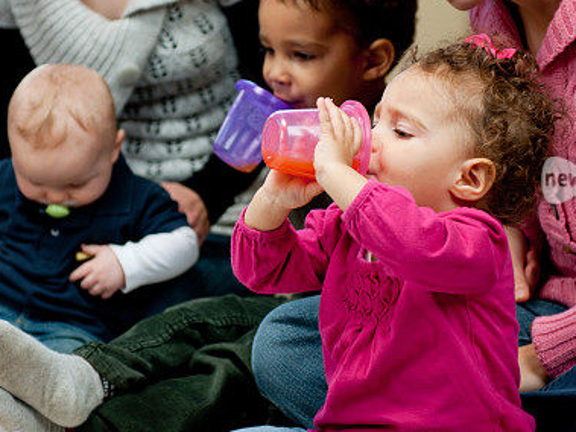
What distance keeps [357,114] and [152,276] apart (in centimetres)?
68

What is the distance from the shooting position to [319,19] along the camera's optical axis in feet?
5.71

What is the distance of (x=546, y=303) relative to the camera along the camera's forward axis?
155 cm

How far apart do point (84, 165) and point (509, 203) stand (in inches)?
29.1

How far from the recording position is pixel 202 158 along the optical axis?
212 cm

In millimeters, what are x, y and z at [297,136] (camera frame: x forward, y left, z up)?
(1226, -9, 81)

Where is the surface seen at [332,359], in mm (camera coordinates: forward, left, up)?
(1318, -48, -156)

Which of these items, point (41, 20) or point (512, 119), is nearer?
point (512, 119)

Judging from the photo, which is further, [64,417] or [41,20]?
[41,20]

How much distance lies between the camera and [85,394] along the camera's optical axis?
1471 millimetres

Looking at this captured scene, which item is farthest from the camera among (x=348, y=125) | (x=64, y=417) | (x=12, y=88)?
(x=12, y=88)

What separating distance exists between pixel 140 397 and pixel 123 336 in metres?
0.11

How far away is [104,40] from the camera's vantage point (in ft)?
6.62

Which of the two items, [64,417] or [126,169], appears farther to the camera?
[126,169]

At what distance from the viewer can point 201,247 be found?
2040 millimetres

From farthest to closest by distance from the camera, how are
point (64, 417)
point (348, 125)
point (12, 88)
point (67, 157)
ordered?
point (12, 88), point (67, 157), point (64, 417), point (348, 125)

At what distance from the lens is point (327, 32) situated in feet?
5.74

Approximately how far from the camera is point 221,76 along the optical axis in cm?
212

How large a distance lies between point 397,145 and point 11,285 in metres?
0.82

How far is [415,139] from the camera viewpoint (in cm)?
125

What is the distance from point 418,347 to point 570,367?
0.25 m

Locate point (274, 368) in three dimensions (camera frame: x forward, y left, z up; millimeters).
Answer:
(1486, 17, -188)

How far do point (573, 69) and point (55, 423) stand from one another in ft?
2.49
